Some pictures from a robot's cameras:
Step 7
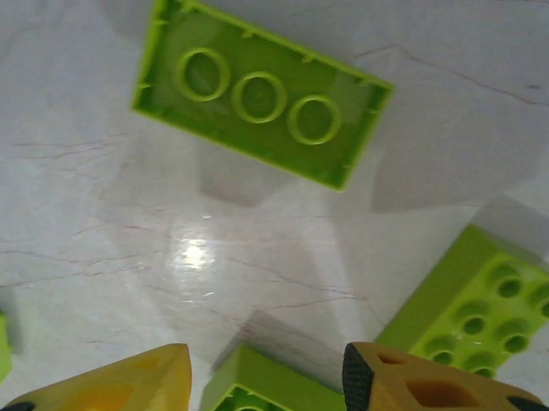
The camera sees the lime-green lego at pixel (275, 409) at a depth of 14.2 cm.
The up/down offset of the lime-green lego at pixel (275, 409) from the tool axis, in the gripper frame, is 5.5 cm down.
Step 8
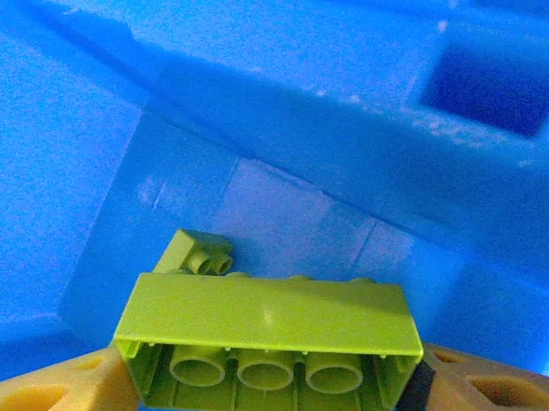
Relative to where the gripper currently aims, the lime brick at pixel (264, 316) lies 0.1 cm left and 1.9 cm up.
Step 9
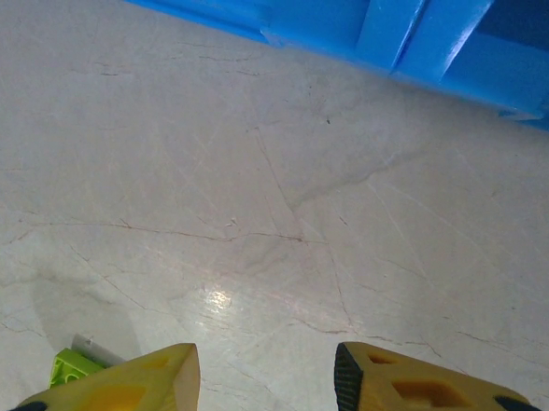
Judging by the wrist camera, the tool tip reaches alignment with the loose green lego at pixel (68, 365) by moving down.
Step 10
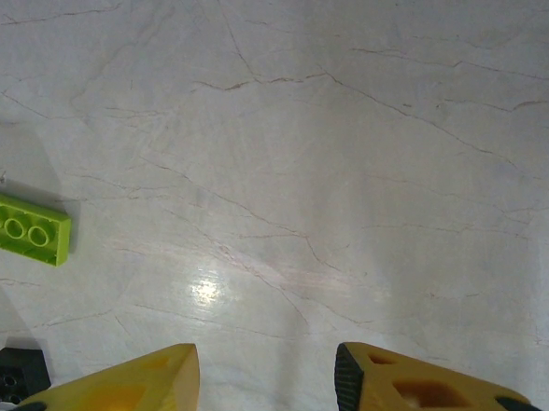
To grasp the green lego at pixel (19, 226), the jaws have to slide left.
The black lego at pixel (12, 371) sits 24.3 cm from the gripper's fingertips.
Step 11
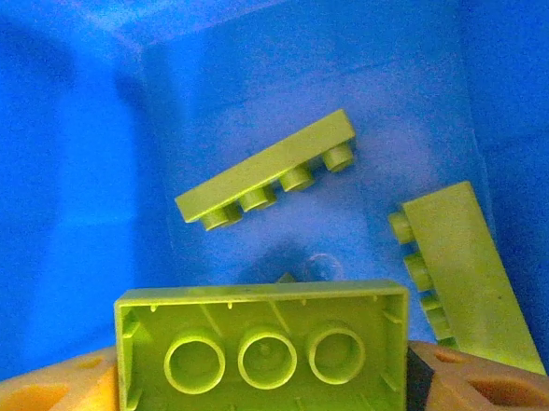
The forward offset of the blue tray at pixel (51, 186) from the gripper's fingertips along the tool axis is 4.1 cm.
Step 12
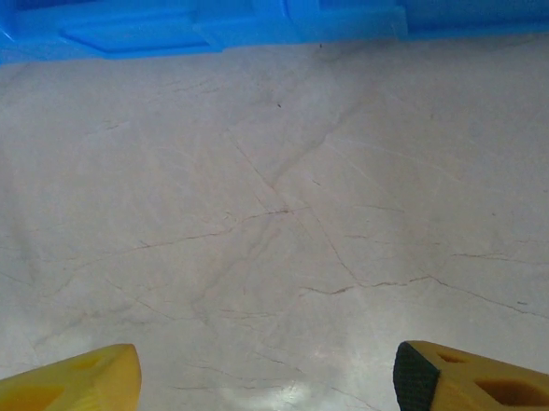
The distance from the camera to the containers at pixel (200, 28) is 15.3 cm.
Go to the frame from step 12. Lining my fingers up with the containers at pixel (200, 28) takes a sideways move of 2.7 cm left.
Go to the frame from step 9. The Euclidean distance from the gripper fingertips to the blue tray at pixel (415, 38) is 9.2 cm.
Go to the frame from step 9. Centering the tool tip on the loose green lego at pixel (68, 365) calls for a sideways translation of 12.4 cm left.
